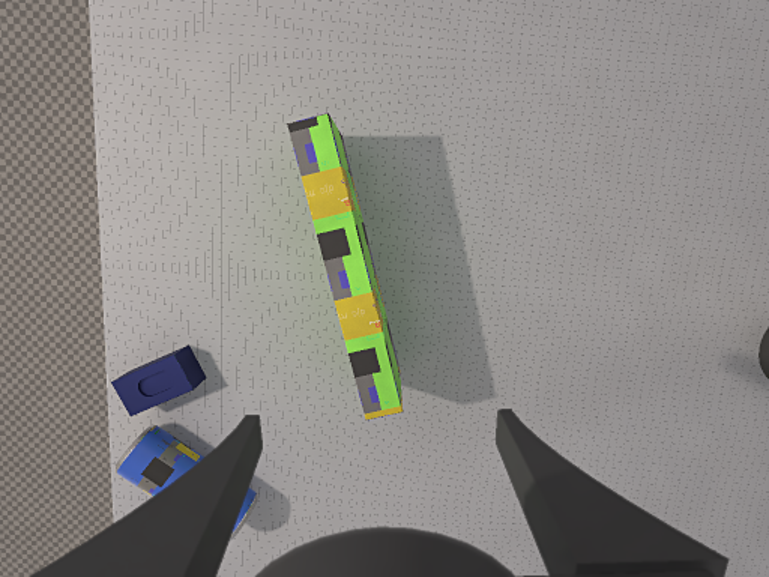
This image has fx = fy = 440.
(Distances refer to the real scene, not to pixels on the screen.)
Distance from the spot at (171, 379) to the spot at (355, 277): 22.7cm
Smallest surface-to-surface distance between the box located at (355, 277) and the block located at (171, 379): 16.6cm
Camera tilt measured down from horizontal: 80 degrees
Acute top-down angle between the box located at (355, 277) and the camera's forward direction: 16 degrees
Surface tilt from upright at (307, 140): 90 degrees
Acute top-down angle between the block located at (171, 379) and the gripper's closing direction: 23 degrees
